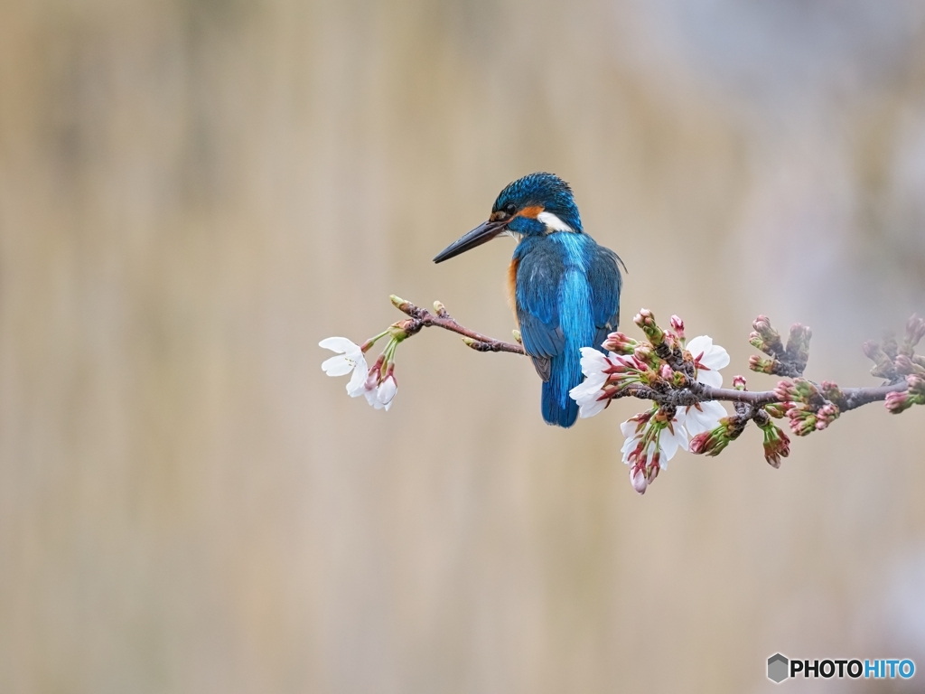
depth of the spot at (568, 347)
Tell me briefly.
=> Close to 68.6 cm.
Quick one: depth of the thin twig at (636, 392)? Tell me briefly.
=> 54.6 cm, roughly.
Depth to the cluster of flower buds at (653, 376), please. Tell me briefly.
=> 53.6 cm.
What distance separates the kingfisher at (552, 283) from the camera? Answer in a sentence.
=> It's roughly 72.9 cm from the lens.
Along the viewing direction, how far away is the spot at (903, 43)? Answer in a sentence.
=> I'd say 88.4 cm.
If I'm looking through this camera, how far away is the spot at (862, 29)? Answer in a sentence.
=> The camera is 88.8 cm from the spot at (862, 29).
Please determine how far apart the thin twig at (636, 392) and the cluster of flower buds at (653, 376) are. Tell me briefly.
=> 1.4 cm or so.
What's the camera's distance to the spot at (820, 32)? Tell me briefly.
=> Roughly 92.0 cm from the viewpoint.
